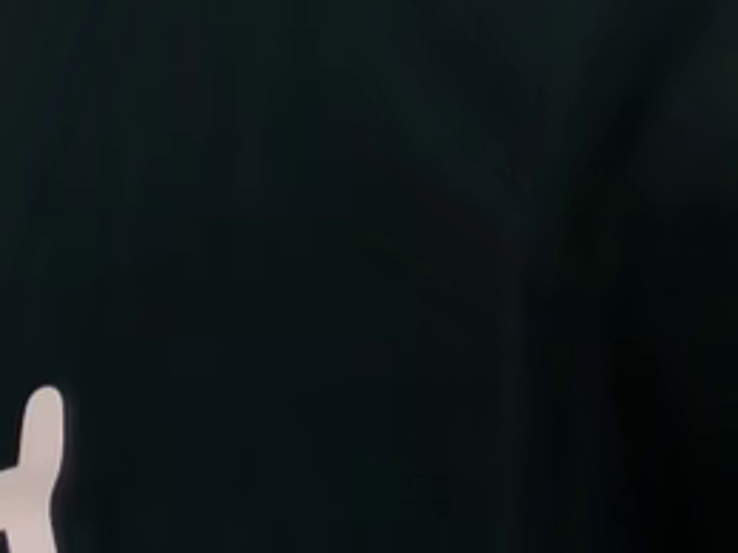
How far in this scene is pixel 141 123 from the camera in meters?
0.354

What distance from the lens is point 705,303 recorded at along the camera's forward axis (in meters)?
0.244

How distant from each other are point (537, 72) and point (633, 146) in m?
0.036

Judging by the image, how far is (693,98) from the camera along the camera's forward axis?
250 mm

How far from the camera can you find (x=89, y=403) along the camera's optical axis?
0.344m

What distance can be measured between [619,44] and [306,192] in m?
0.077

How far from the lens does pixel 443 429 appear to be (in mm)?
279

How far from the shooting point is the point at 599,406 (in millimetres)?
238

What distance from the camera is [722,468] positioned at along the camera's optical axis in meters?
0.238

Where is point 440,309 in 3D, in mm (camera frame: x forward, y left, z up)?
(285, -12, -5)

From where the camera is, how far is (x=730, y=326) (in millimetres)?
242

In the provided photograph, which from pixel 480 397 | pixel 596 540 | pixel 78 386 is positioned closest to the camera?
pixel 596 540

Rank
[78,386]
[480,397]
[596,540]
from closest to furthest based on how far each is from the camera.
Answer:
[596,540] < [480,397] < [78,386]

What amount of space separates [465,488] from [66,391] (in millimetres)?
108

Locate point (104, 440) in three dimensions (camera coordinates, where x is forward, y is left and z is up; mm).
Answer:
(337, 50, -31)

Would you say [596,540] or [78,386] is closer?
[596,540]

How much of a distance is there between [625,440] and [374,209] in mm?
81

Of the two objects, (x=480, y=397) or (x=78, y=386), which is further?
(x=78, y=386)

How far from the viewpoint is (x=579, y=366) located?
24.0cm

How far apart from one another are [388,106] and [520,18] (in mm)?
31

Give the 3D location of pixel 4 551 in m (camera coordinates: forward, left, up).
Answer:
(0.350, 0.071, -0.054)

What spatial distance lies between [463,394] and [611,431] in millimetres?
44
